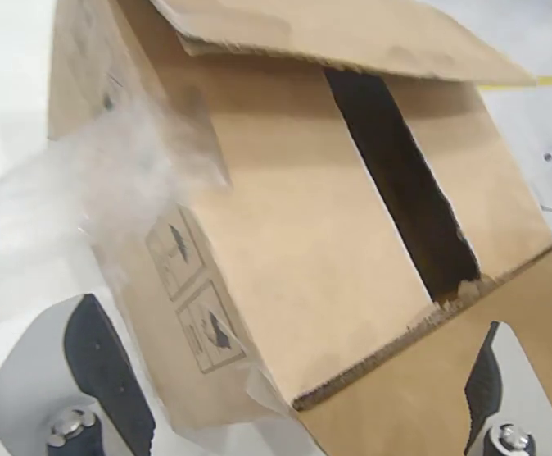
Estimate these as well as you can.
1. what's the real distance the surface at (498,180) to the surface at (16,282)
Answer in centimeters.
35.5 centimeters
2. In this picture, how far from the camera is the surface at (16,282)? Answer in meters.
0.258 meters
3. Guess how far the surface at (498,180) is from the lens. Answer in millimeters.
308 millimeters
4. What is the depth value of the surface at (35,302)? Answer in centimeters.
25.7 centimeters
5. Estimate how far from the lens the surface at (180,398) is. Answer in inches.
8.9 inches
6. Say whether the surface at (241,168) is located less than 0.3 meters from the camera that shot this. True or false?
true
